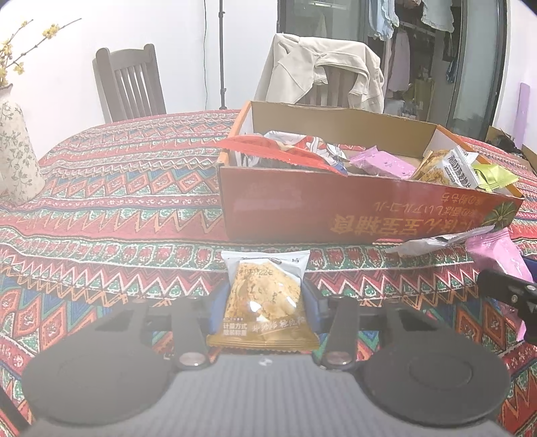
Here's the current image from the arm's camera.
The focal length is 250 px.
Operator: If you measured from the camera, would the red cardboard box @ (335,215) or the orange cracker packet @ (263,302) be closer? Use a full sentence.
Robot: Depth-wise, of the red cardboard box @ (335,215) and the orange cracker packet @ (263,302), the nearer is the orange cracker packet.
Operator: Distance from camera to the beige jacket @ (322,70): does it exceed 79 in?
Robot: no
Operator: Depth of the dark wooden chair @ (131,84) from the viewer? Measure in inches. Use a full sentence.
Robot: The distance between the lens and the dark wooden chair @ (131,84) is 27.8 in.
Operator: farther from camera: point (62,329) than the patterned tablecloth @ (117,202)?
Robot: no
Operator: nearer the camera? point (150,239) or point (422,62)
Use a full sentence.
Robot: Of point (150,239) and point (422,62), the one in front from the camera's view is point (150,239).
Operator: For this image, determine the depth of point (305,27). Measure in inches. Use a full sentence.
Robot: The range from the camera to point (305,27) is 57.5 in.
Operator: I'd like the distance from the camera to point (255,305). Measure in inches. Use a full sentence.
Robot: The image puts point (255,305) at a depth of 5.2 in.
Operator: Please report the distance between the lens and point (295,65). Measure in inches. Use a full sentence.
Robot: Point (295,65) has a depth from the camera of 36.0 in.
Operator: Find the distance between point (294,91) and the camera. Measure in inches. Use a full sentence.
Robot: Relative to the camera, point (294,91) sits at a depth of 38.2 in.
